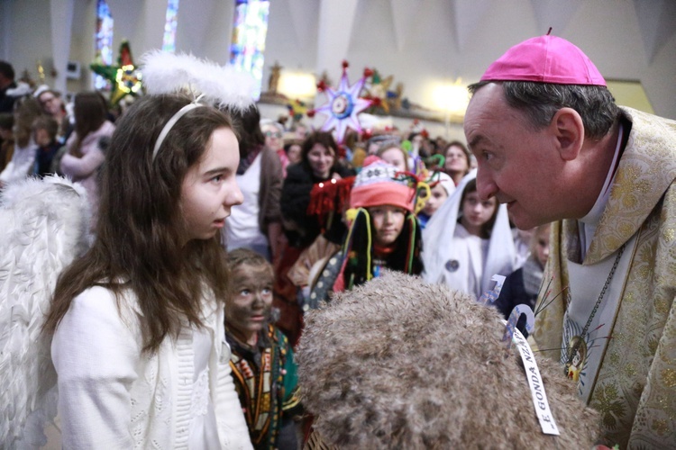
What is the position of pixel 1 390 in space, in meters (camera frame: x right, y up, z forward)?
(-0.87, -0.43, 1.35)

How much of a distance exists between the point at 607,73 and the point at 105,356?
266 centimetres

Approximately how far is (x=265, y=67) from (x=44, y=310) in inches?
543

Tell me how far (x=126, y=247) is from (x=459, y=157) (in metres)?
4.60

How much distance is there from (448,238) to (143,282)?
2.24 meters

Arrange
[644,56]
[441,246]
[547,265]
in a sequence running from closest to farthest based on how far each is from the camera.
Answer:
[547,265] → [644,56] → [441,246]

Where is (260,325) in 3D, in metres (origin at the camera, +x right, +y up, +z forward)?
(-0.36, -0.47, 2.48)

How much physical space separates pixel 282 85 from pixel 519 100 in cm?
1531

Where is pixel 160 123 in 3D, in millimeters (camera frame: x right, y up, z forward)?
(-519, 297, 1542)

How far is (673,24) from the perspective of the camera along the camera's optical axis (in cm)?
221

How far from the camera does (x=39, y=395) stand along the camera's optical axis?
1480 mm

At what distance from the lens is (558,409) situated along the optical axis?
77 centimetres

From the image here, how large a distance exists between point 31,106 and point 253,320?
515 cm

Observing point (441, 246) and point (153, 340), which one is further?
point (441, 246)

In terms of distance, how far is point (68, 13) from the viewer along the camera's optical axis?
5516 millimetres

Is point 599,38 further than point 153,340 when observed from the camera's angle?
Yes

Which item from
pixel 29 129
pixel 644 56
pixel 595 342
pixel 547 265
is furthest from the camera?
pixel 29 129

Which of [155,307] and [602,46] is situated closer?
[155,307]

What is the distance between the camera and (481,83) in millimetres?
1380

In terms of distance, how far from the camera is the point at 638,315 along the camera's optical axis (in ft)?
3.99

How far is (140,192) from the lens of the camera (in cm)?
150

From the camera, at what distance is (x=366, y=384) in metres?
0.72

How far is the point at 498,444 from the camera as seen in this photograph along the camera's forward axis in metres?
0.68
